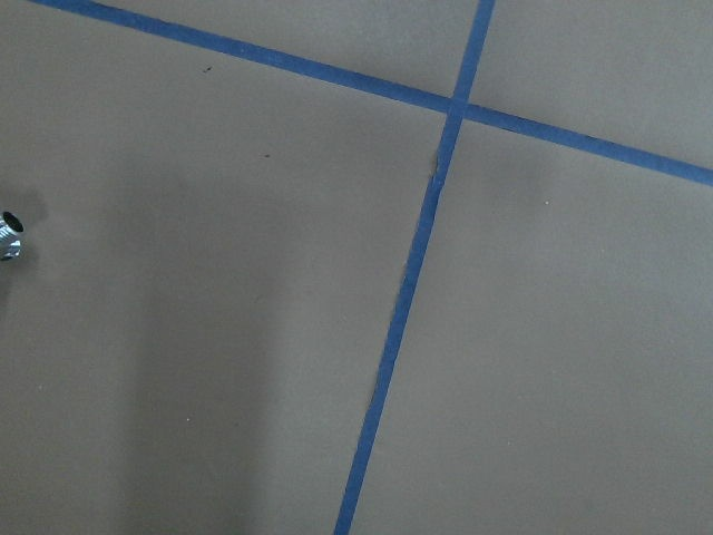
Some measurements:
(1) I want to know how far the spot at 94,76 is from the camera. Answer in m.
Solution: 0.326 meters
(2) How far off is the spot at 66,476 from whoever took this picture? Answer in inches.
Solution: 13.5 inches
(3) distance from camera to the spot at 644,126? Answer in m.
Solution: 0.339 meters
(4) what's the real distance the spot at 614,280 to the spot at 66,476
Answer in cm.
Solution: 39.0 centimeters
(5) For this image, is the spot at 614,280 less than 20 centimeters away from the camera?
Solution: No
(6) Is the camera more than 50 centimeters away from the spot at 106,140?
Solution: No
